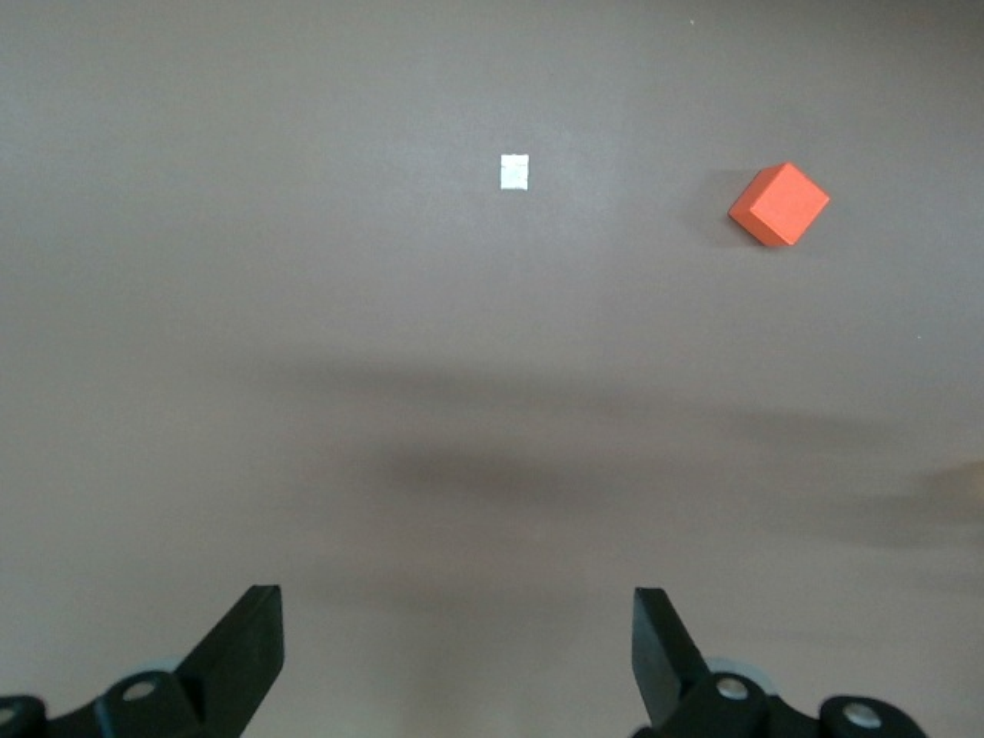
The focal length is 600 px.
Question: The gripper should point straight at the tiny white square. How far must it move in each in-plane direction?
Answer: 1.0 in right / 8.1 in up

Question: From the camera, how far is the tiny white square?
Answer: 20.7 in

